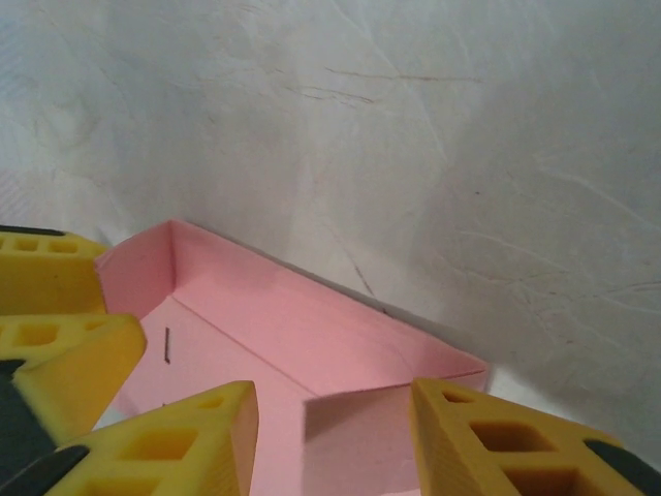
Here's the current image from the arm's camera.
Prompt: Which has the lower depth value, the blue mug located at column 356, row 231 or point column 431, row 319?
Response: No blue mug in view, so I can't say.

Prompt: Compare the depth of the box located at column 269, row 320 and point column 485, row 93; which is closer to the camera?
Response: Of the box located at column 269, row 320 and point column 485, row 93, the camera is closer to point column 485, row 93.

